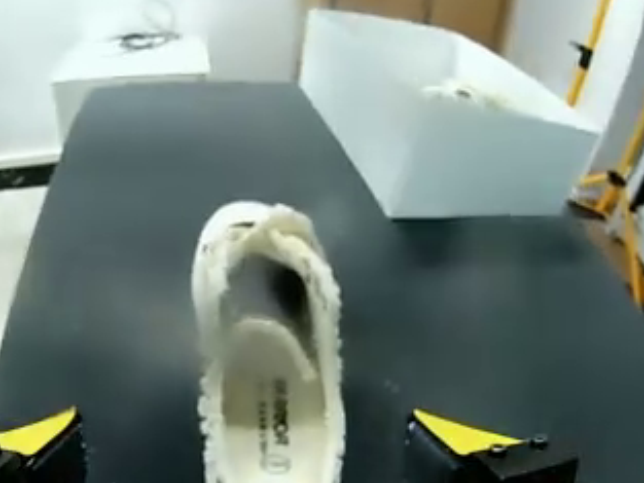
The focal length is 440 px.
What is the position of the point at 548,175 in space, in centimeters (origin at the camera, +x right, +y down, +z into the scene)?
(28.9, -8.5, 49.4)

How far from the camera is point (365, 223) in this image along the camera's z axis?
453 mm

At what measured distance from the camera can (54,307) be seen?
29.6 centimetres

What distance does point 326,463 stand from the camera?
210 millimetres

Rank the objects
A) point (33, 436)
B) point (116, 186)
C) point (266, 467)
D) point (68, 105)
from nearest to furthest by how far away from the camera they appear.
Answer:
point (33, 436)
point (266, 467)
point (116, 186)
point (68, 105)

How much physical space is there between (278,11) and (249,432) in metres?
1.477

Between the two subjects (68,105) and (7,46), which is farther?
(7,46)

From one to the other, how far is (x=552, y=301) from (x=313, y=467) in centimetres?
33.3

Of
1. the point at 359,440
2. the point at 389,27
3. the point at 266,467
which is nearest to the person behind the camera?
the point at 266,467

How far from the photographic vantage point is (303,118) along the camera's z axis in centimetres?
62.4

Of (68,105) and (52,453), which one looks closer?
(52,453)

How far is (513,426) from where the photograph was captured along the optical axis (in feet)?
0.976

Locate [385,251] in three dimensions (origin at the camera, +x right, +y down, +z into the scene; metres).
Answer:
(0.063, 0.010, 0.425)

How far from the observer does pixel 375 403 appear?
0.966 feet

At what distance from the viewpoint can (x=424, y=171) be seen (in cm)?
43.4

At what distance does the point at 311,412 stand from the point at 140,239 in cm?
23.2

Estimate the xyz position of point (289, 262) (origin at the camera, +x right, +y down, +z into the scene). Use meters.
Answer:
(-0.021, 0.013, 0.281)

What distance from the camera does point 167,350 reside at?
292 millimetres

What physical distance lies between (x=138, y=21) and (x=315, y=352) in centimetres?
146.3

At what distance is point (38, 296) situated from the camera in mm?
298

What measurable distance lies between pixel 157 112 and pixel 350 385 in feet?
1.555

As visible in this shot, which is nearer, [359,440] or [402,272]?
[359,440]

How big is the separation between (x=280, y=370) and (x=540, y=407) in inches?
9.05
